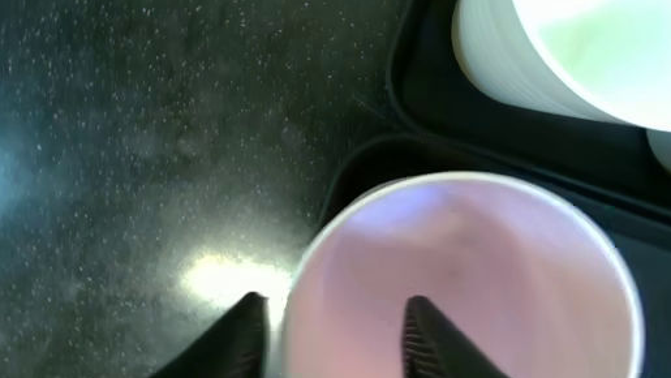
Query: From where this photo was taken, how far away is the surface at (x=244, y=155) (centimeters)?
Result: Around 17.3 cm
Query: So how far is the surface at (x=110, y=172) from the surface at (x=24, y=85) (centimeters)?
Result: Around 5.3 cm
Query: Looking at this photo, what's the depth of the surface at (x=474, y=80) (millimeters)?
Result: Around 165 mm
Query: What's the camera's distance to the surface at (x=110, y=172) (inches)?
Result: Around 6.8 in
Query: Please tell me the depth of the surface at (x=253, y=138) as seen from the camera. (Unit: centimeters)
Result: Around 17.3 cm
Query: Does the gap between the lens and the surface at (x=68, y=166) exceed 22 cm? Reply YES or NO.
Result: NO
